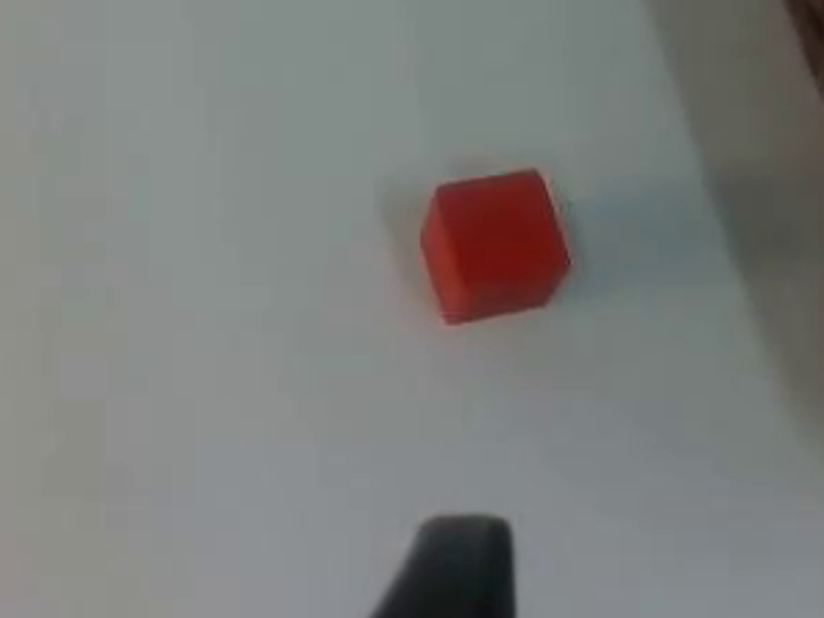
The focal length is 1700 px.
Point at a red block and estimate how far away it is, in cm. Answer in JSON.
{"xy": [491, 240], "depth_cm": 42.8}
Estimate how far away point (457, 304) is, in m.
0.434
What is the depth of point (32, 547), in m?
0.401
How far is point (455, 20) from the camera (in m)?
0.487
